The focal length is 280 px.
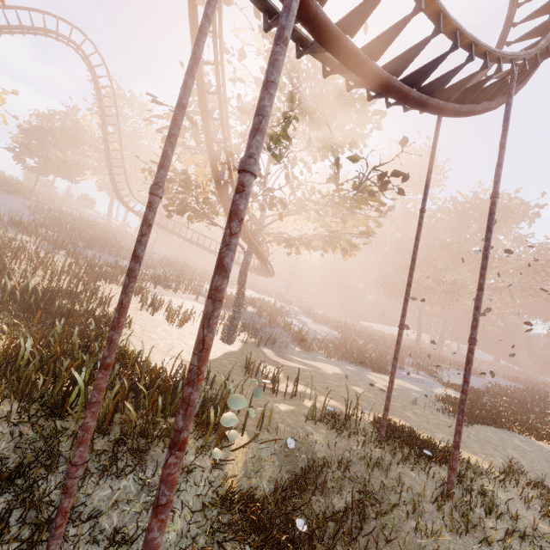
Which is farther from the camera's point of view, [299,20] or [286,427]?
[286,427]

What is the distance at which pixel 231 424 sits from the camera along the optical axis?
525 centimetres

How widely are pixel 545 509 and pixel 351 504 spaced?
636 centimetres

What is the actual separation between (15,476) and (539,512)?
1203cm

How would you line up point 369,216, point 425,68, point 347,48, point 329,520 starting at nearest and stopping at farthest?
point 347,48 < point 329,520 < point 425,68 < point 369,216

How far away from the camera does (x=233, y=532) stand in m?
5.00

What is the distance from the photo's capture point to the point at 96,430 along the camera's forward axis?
5480 mm

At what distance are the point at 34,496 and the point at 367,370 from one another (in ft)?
70.7

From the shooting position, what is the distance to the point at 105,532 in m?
4.33

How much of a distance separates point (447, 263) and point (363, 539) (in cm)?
5230

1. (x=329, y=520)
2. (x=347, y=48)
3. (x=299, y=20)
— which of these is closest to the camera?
(x=299, y=20)

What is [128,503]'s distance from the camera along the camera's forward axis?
455 centimetres

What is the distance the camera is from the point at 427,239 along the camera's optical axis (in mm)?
53781

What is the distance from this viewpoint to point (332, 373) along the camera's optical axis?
1777cm

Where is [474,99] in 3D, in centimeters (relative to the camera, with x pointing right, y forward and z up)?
(622, 856, 547)

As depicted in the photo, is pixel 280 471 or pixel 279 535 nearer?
pixel 279 535

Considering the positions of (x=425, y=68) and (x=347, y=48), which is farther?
(x=425, y=68)

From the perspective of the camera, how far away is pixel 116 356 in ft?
34.4

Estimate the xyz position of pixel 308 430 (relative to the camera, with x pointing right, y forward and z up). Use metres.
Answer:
(1.04, 8.41, -4.77)

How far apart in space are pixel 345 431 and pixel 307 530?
11.8 ft

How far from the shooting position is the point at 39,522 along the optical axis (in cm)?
407

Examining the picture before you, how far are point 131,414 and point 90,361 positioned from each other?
1628 millimetres

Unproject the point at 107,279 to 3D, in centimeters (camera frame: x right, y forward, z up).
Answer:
(-1203, 1980, -34)
